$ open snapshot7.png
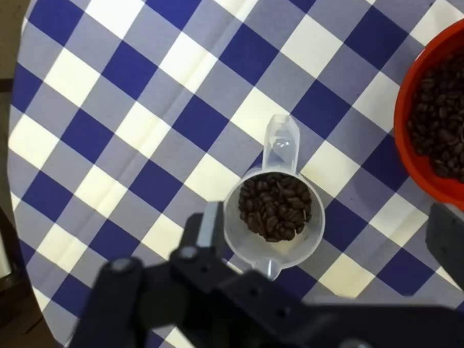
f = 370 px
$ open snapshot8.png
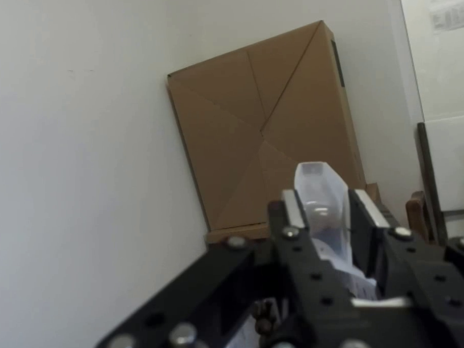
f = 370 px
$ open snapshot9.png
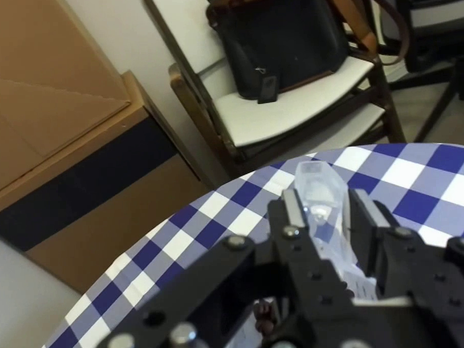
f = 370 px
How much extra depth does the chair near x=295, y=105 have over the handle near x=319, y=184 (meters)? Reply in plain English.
From the viewpoint, the chair near x=295, y=105 is farther than the handle near x=319, y=184 by approximately 0.954 m.
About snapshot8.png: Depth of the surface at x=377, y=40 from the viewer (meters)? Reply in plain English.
Along the camera's viewing axis, the surface at x=377, y=40 is 1.245 m out.
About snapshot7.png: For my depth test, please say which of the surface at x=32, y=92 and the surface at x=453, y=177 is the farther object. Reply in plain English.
In terms of distance to the camera, between the surface at x=32, y=92 and the surface at x=453, y=177 the larger belongs to the surface at x=32, y=92.
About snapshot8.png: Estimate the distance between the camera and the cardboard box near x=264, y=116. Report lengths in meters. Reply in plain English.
The cardboard box near x=264, y=116 lies at roughly 1.201 m from the camera.
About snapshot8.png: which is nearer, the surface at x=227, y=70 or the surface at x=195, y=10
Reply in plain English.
The surface at x=227, y=70 and the surface at x=195, y=10 differ in depth, and the closer of them is the surface at x=227, y=70.
